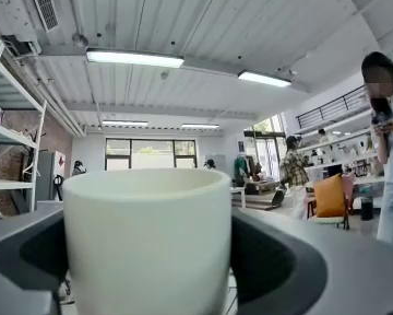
The distance between the lens and the spot at pixel x=266, y=8 is 1.6 meters.
The picture puts the spot at pixel x=210, y=107 at a depth of 4.6 meters.
The picture puts the spot at pixel x=263, y=207 at a depth of 4.9 meters.
The z-distance from the camera to the spot at pixel x=48, y=113 is 2.6 meters.
